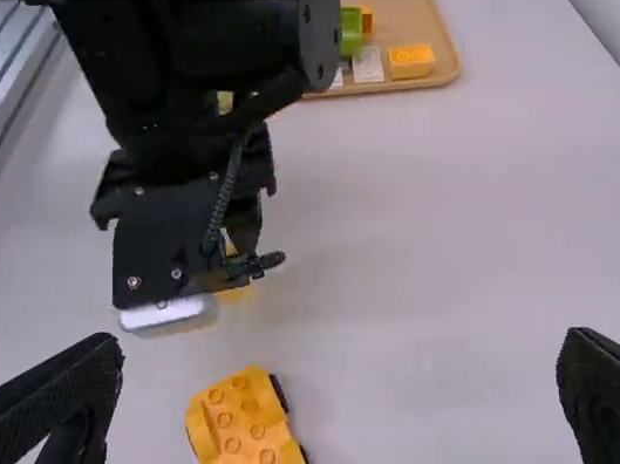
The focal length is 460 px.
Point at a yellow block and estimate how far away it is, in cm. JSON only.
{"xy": [413, 62], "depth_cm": 49.6}
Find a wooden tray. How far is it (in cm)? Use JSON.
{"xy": [407, 19], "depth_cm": 59.0}
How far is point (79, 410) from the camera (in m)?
0.081
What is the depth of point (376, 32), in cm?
57.5
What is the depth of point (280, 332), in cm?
34.0
